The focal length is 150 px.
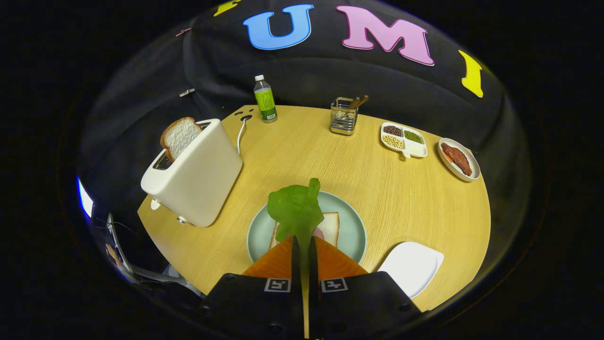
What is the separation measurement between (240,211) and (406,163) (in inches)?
17.23

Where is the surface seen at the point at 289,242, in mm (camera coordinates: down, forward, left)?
(69, 130, 16)

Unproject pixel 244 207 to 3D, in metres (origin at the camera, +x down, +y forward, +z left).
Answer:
(0.077, 0.312, 0.134)

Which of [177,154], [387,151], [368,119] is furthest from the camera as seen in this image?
[368,119]

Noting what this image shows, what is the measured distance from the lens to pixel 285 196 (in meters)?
0.173

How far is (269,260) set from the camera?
9.6 cm

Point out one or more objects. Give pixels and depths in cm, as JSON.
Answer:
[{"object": "bottle", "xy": [264, 100], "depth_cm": 46.7}, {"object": "metal utensil holder", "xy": [343, 117], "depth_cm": 41.9}, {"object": "white tray", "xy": [411, 266], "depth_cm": 18.0}, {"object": "leafy greens", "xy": [294, 208], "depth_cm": 16.3}, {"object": "pale green plate", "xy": [354, 235], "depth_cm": 24.5}, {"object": "cream toaster", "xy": [198, 174], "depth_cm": 23.3}]

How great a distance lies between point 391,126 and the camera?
1.504ft

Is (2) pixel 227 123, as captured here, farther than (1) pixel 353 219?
Yes

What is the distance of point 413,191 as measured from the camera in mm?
302

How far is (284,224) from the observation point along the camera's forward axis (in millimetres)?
156

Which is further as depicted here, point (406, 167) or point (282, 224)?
point (406, 167)

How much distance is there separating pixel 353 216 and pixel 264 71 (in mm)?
750

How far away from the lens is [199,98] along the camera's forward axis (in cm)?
66.3

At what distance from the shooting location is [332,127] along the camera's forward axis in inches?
17.93

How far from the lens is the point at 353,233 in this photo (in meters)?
0.247

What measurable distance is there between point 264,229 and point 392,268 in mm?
247

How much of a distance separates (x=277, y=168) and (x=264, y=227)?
0.176m
